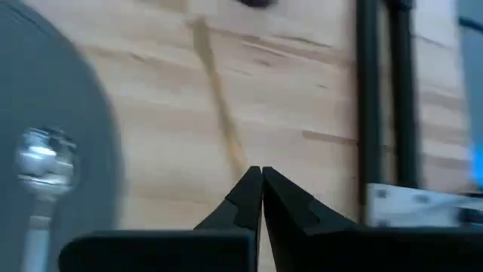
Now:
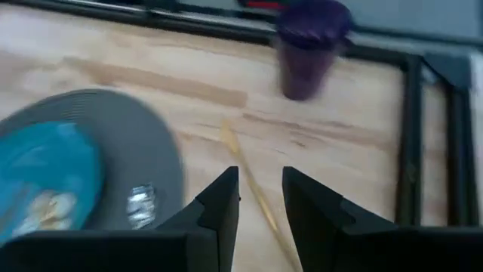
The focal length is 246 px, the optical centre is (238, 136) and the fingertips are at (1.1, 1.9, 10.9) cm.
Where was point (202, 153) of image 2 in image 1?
[138, 77]
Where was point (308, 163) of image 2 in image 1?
[274, 85]
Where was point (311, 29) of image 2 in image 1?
out of view
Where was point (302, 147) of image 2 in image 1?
[266, 66]
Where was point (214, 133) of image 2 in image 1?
[148, 46]
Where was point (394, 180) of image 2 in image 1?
[356, 99]
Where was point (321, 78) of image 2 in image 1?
out of view
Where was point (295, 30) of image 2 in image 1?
out of view
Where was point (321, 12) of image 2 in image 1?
out of view
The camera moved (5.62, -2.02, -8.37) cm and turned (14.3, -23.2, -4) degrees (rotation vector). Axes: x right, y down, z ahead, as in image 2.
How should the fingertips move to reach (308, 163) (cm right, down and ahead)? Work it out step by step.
Same point in image 1: (274, 85)
Lens distortion: small
Corrected for the turn = (274, 85) rotated by (-14.3, 23.2, 4) degrees = (389, 152)
Shift in x = 389 - 308 = 81 px
Pixels from centre = 389 - 238 = 151 px
Depth = (focal length · move right - pixels from centre · move ahead) / shift = (246 · 5.62 - 151 · (-8.37)) / 81 = (1382.52 - (-1263.87)) / 81 = 2646.39 / 81 = 32.7 cm
Right of the camera = (x - centre x) · depth / focal length = (308 - 238) · 32.7 / 246 = 9.3 cm
Down from the camera = (y - centre y) · depth / focal length = (163 - 136) · 32.7 / 246 = 3.6 cm
Offset = (right, down, depth) - fingertips = (9.3, 3.6, 32.7) - (1.1, 1.9, 10.9) = (8.2, 1.7, 21.8) cm
Between the fingers? no
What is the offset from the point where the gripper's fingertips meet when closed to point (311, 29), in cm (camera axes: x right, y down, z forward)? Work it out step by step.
Same point in image 1: out of view, so can't triangulate
Estimated depth ≈ 25.7 cm
Right of the camera = (x - centre x) · depth / focal length = (311 - 238) · 25.7 / 246 = 7.6 cm
Down from the camera = (y - centre y) · depth / focal length = (29 - 136) · 25.7 / 246 = -11.2 cm
Offset = (right, down, depth) - fingertips = (7.6, -11.2, 25.7) - (1.1, 1.9, 10.9) = (6.5, -13.1, 14.8) cm
Between the fingers? no
